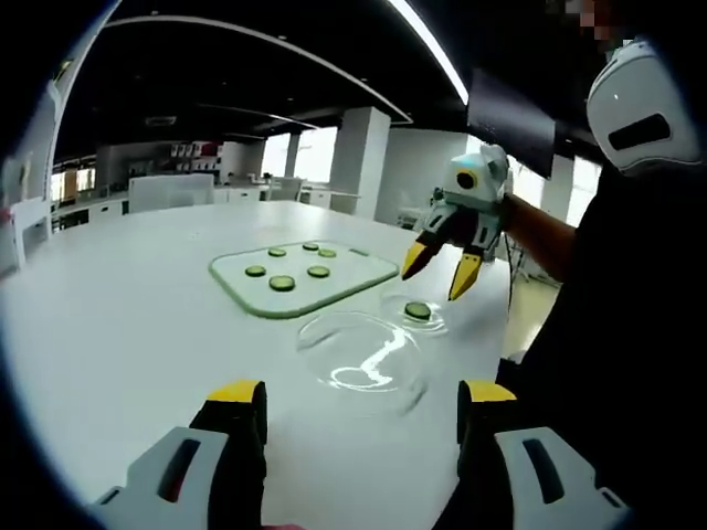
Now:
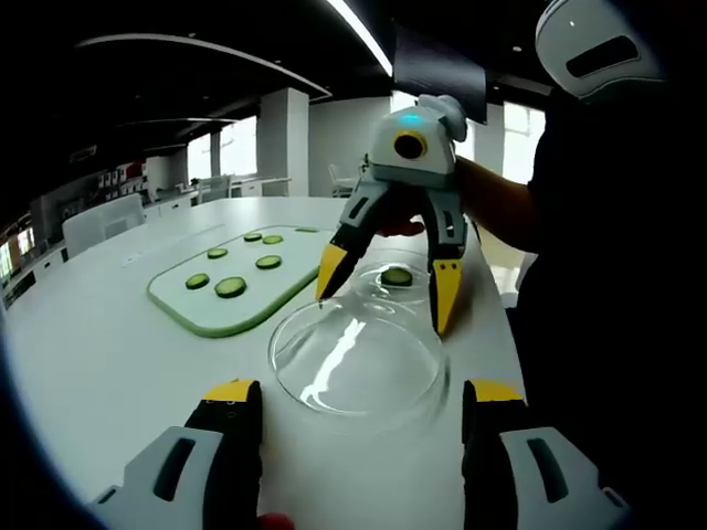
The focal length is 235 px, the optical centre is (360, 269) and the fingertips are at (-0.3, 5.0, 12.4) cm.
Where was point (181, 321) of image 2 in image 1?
[237, 299]
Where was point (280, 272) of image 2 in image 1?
[326, 282]
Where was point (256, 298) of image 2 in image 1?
[303, 296]
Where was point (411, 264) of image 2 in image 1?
[434, 303]
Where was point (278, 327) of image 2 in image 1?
[308, 323]
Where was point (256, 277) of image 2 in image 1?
[306, 281]
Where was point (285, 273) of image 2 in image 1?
[330, 284]
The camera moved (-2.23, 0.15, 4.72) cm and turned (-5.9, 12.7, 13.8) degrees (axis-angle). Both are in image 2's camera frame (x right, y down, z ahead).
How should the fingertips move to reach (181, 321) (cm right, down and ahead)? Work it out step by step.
In image 1: (237, 299)
Lens distortion: too large to triangulate
Depth by eye ≈ 15.6 cm
Right of the camera ≈ -15.6 cm
Down from the camera ≈ 4.6 cm
From the fingertips = (right, down, depth) - fingertips = (-15.6, 4.6, 15.6) - (-0.3, 5.0, 12.4) = (-15.3, -0.4, 3.2) cm
Between the fingers? no
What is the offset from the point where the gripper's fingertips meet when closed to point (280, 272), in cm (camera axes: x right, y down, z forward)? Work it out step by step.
In image 1: (326, 282)
Lens distortion: small
Without the rotation = (326, 282) rotated by (5.9, -12.7, -13.8) degrees = (272, 273)
Disparity in x = 272 - 280 = -8 px, too small to triangulate
Depth by eye ≈ 24.6 cm
Right of the camera ≈ -8.8 cm
Down from the camera ≈ 0.3 cm
From the fingertips = (right, down, depth) - fingertips = (-8.8, 0.3, 24.6) - (-0.3, 5.0, 12.4) = (-8.5, -4.7, 12.2) cm
Between the fingers? no
